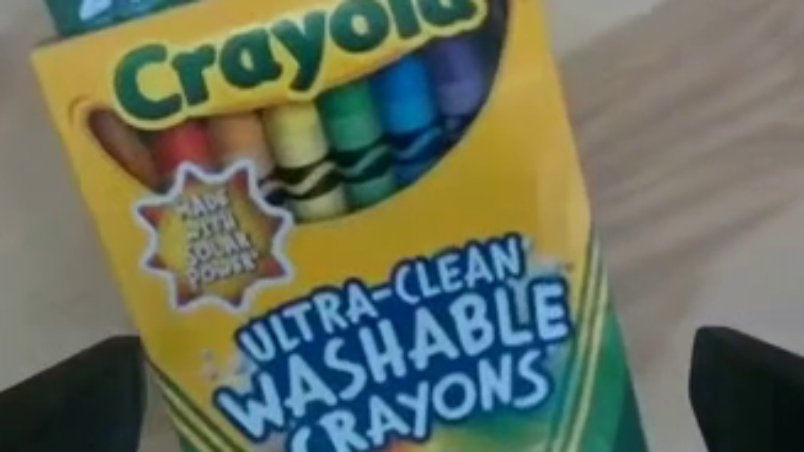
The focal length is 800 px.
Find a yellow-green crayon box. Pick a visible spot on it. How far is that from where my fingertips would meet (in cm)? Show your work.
Where the fingertips would meet: at (418, 368), depth ~ 11.0 cm
Yellow-green crayon box: at (338, 222), depth ~ 11.5 cm
Forward = object depth - fingertip depth = 11.5 - 11.0 = 0.5 cm
Right of the fingertips ~ -1.1 cm
Down from the fingertips ~ -2.0 cm
Straight-line distance = sqrt(forward**2 + right**2 + down**2) = sqrt(0.5**2 + (-1.1)**2 + (-2.0)**2) = 2.3 cm
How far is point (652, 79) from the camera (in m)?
0.151
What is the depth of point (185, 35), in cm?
10.9
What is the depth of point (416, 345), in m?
0.120
